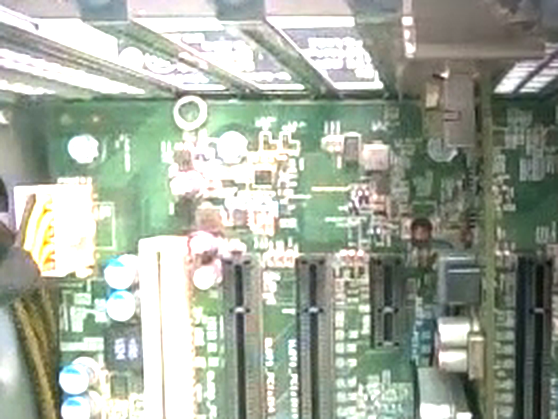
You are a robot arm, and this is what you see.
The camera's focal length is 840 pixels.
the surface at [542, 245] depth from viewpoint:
8.9 in
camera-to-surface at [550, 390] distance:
8.8 in
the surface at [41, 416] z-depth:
9.9 in
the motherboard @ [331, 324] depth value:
9.2 in
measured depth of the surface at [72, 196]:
9.2 in
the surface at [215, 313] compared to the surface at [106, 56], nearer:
the surface at [106, 56]
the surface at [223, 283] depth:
9.2 in
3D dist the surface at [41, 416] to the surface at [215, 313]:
2.4 in
